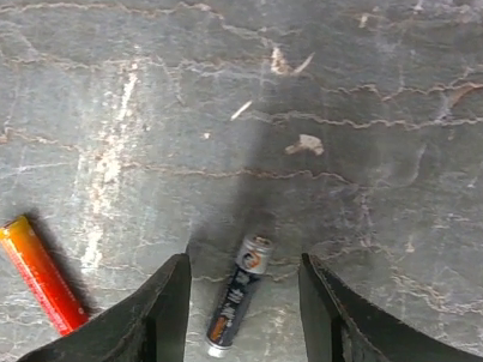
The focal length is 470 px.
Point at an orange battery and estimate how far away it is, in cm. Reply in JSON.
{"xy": [18, 237], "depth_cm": 14.8}
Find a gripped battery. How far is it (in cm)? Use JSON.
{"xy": [253, 258], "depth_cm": 15.3}
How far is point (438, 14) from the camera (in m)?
0.13
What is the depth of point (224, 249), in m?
0.15
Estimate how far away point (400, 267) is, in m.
0.15
